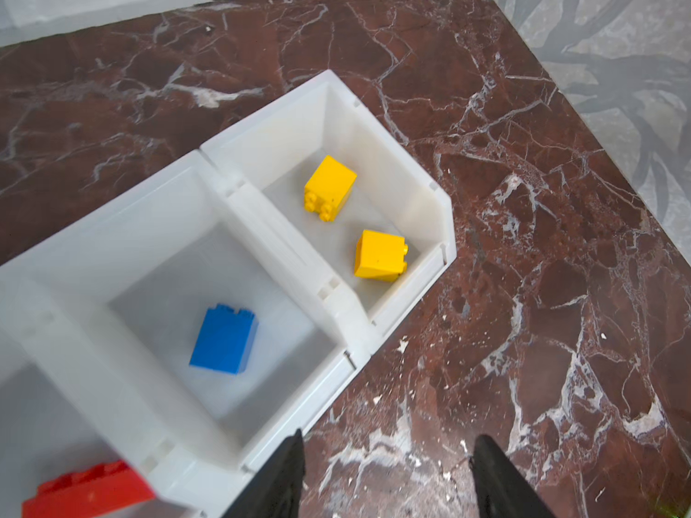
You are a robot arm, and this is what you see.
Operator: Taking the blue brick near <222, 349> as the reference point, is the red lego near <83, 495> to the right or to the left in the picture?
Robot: left
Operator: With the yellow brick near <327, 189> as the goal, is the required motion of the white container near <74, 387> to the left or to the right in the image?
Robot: right
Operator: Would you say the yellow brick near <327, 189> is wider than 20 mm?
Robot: yes
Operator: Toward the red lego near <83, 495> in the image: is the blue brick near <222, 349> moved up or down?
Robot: down
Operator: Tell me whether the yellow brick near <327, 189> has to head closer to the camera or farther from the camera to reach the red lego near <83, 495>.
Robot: closer
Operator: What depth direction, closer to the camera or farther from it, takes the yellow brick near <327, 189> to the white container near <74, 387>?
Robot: closer
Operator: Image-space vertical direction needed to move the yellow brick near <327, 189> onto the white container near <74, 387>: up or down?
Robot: down
